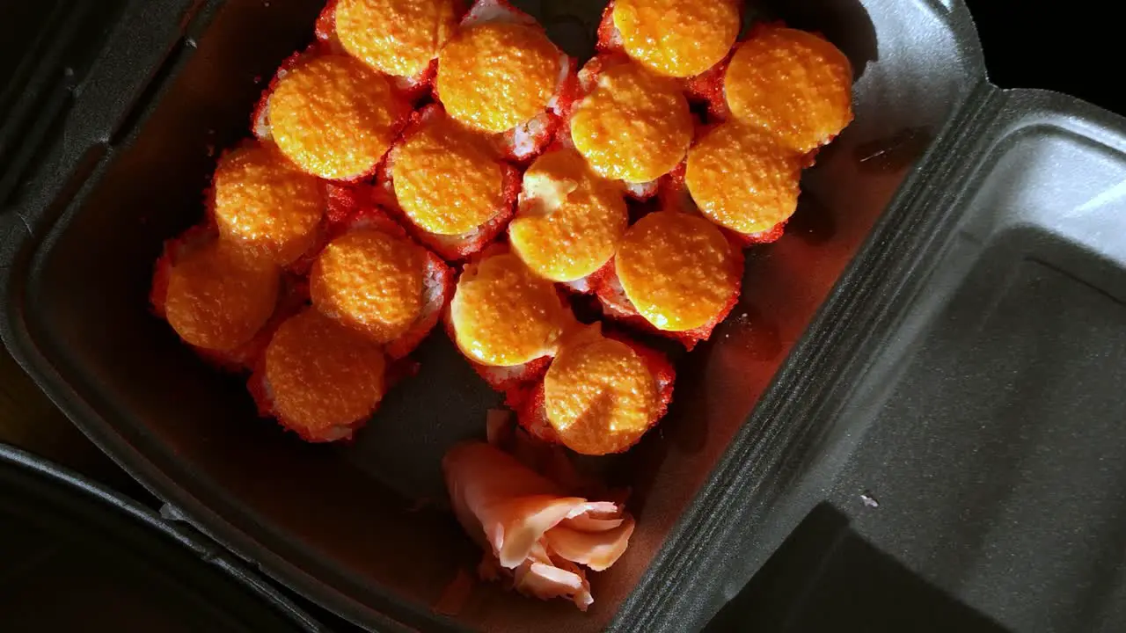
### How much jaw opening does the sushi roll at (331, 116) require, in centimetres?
around 3.9 cm

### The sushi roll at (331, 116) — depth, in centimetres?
around 29.8 cm

